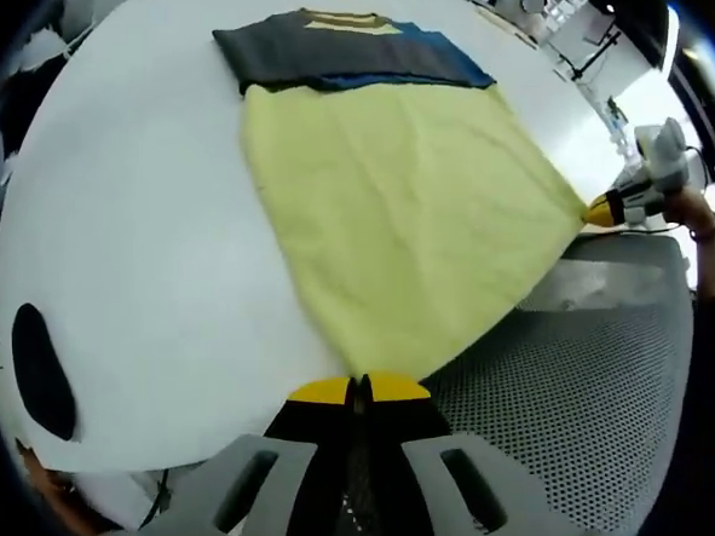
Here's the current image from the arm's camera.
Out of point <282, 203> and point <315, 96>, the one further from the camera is point <315, 96>.
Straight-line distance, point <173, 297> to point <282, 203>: 85 millimeters.
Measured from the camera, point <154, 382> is 100 millimeters away.
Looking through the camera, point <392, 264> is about 156 millimeters away.
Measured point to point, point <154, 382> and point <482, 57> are 625 millimeters apart.
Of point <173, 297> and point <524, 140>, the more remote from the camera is point <524, 140>.
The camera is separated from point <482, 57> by 322 millimeters.
